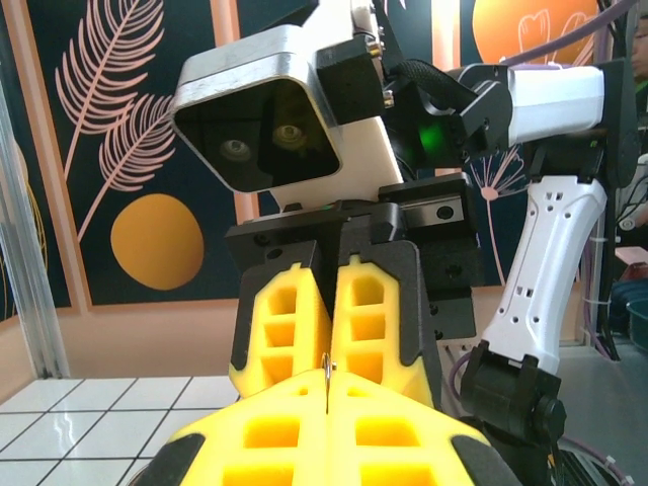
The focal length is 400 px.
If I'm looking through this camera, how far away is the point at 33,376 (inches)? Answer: 30.1in
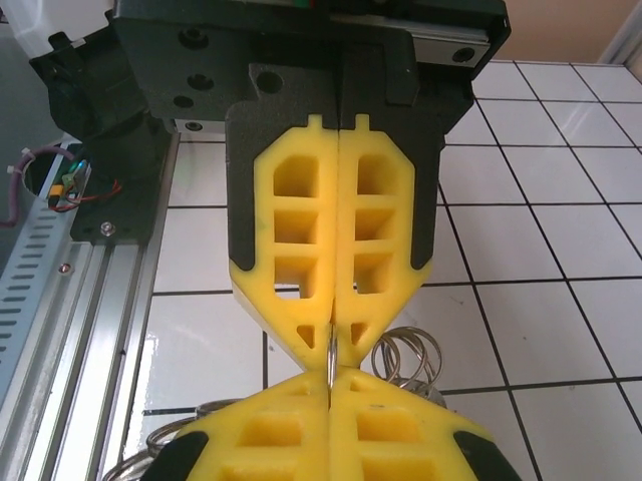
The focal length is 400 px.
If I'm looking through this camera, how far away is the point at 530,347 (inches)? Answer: 13.7in
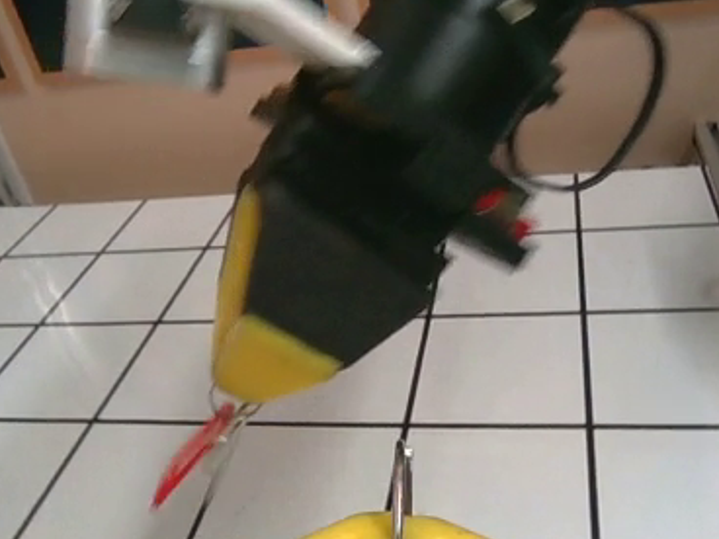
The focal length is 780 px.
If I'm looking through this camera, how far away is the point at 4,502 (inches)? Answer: 17.3in
